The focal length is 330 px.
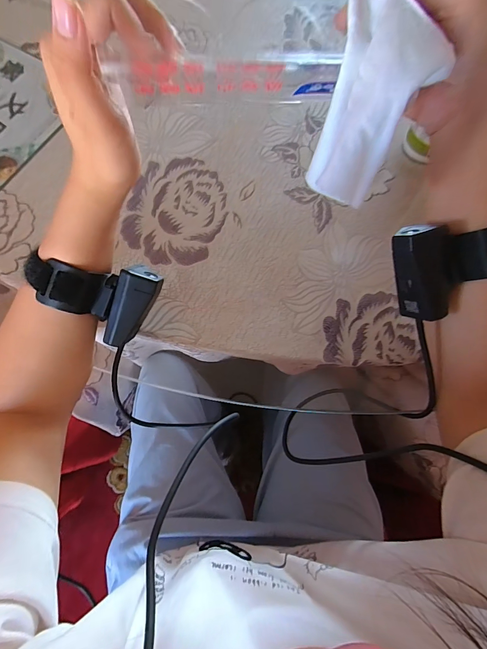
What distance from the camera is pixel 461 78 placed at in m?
0.206

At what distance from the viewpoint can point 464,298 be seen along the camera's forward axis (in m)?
0.253

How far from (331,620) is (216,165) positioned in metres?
0.444

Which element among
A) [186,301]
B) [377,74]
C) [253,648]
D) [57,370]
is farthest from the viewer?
[186,301]

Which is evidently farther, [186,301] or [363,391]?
[363,391]

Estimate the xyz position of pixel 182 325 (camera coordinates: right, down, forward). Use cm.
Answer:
(-6.2, 0.1, 33.6)

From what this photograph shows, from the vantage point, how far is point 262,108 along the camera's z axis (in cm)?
43.5

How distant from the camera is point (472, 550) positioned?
8.02 inches

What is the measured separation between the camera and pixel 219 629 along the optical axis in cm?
20.9

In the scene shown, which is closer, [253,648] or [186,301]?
[253,648]

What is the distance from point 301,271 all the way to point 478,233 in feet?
0.537

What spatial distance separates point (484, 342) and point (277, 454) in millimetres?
423

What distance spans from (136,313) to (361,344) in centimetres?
22.3

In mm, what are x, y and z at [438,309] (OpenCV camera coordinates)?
(149, -12, 255)

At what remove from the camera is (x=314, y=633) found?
208 millimetres

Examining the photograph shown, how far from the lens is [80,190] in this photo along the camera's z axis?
223 millimetres

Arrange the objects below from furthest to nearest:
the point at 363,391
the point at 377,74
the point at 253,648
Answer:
the point at 363,391 > the point at 253,648 > the point at 377,74

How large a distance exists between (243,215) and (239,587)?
1.150ft

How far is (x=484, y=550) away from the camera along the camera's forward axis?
7.80 inches

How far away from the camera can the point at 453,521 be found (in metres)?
0.228

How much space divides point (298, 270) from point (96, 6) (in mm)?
257

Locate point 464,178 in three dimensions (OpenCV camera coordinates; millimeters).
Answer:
(152, -101, 231)

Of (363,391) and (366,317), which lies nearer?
(366,317)
